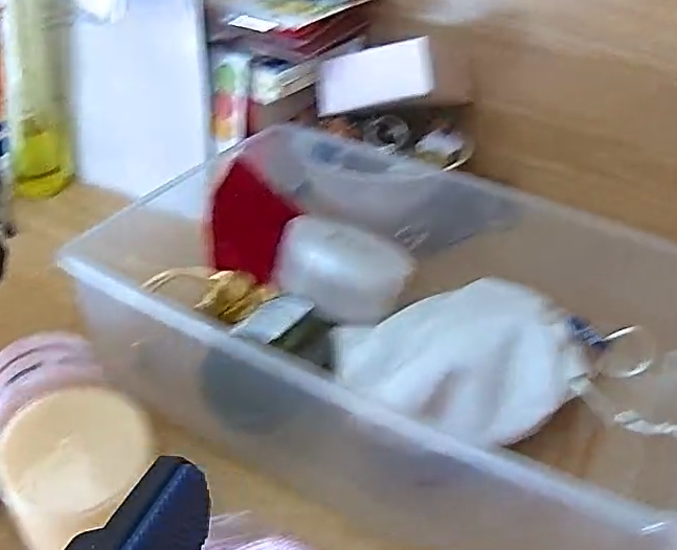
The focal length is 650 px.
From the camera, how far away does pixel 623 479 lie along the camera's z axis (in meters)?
0.251

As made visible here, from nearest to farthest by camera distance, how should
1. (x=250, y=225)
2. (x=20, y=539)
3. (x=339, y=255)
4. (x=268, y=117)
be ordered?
(x=20, y=539)
(x=339, y=255)
(x=250, y=225)
(x=268, y=117)

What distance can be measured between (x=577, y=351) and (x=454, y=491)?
0.085 metres

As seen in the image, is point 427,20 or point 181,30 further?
point 427,20

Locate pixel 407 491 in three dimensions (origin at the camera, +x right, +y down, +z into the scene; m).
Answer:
(0.022, 0.073, 0.208)

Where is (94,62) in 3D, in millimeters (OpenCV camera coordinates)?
(-171, -143, 406)

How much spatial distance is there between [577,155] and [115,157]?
315 millimetres

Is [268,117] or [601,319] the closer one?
[601,319]

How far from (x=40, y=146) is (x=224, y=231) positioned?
204 millimetres

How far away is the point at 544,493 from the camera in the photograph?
0.556 ft

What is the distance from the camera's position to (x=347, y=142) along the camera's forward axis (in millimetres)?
347

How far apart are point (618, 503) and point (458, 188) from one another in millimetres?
192

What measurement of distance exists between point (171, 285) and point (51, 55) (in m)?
0.228

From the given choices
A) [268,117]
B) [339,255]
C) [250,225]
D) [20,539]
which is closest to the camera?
[20,539]

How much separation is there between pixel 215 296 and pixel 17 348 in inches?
4.03

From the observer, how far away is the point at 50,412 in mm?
196

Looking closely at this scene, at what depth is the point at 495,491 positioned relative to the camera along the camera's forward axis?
0.594 ft

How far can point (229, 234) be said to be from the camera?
0.324 m

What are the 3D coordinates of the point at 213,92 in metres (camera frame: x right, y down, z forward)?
(-0.077, -0.109, 0.376)

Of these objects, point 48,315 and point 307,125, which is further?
point 307,125

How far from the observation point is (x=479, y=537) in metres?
0.202

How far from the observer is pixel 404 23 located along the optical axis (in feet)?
1.364

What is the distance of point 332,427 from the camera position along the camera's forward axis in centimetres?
20.9
